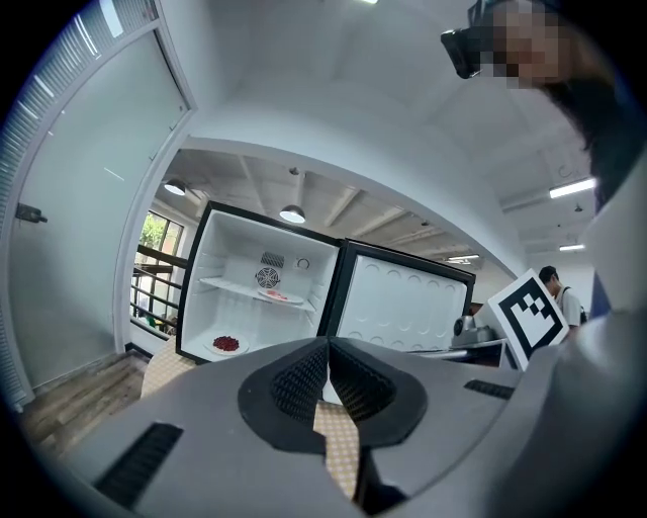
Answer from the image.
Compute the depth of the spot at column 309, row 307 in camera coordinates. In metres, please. 0.469 m
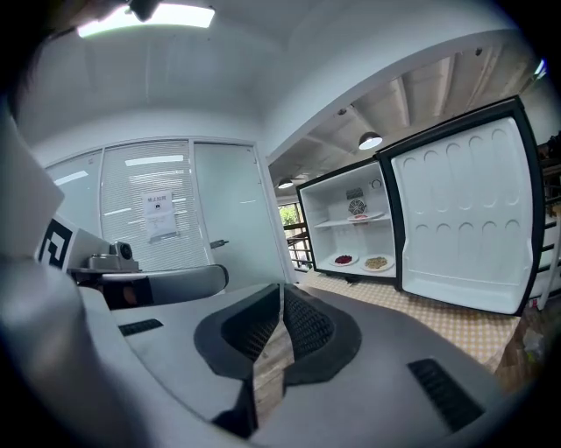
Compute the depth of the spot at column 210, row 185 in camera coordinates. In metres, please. 1.498 m
